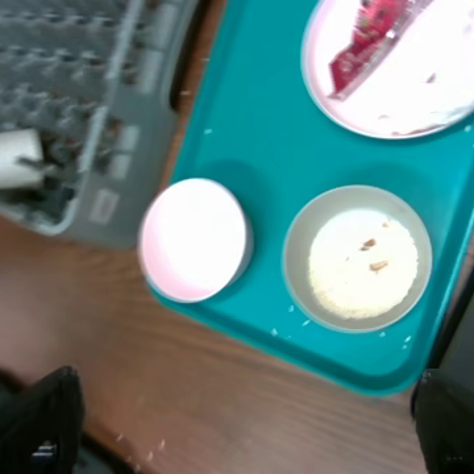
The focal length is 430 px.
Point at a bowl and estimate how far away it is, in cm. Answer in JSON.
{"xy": [349, 198], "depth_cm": 37.6}
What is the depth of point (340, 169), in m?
0.412
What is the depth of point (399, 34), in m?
0.393
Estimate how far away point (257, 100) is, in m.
0.460
